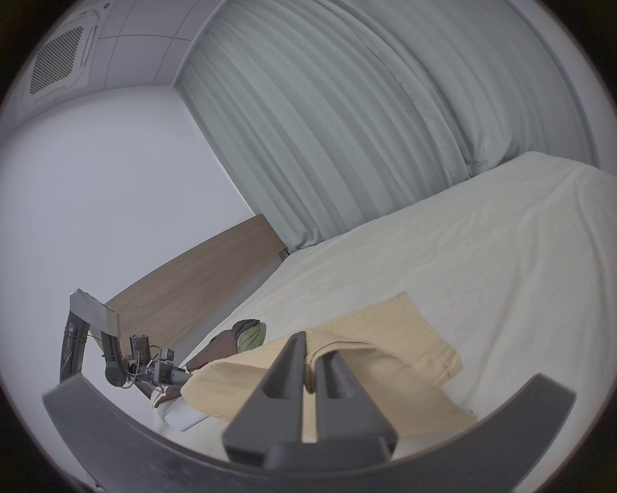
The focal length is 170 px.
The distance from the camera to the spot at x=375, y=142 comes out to 83 centimeters.
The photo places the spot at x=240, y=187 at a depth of 138 centimeters.
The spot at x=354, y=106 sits 77 centimeters from the camera.
